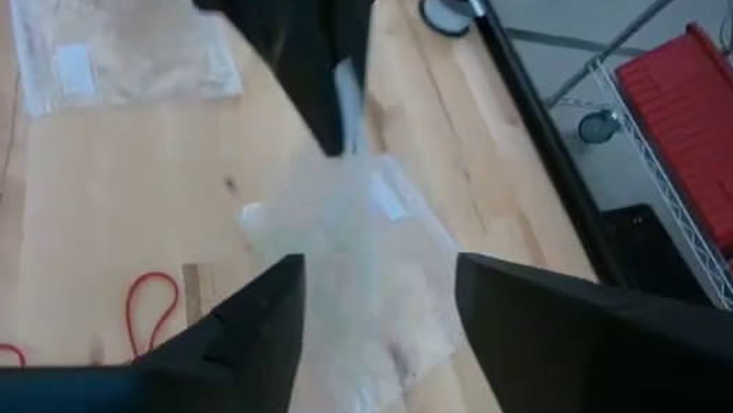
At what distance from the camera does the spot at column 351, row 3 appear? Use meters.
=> 0.136 meters
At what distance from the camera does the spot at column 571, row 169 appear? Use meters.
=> 0.466 meters
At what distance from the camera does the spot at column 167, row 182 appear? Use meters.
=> 0.309 meters
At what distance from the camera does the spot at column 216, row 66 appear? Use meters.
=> 0.370 meters
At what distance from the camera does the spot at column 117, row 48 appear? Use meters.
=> 0.341 meters
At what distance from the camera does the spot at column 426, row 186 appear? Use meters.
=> 0.402 meters
